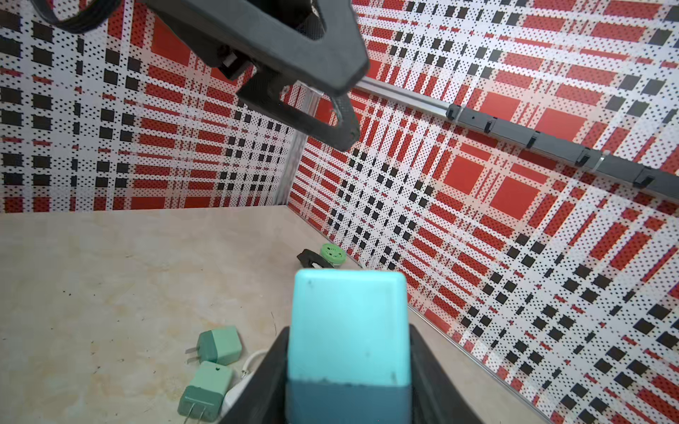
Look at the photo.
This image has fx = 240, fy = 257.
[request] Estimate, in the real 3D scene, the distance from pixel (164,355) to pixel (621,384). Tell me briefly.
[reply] Approximately 0.780 m.
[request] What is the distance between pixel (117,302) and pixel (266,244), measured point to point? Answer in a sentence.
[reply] My estimate is 0.301 m.
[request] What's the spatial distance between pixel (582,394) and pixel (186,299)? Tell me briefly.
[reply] Somewhere around 0.775 m.
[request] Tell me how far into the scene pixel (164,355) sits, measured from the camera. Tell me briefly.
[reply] Estimated at 0.301 m.
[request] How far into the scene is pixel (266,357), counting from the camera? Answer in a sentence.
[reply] Pixel (266,357) sits about 0.075 m away.
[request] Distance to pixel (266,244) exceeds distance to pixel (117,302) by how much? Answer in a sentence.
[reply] I'd say 0.273 m.
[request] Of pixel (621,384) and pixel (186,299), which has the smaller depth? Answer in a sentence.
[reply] It looks like pixel (186,299) is nearer.
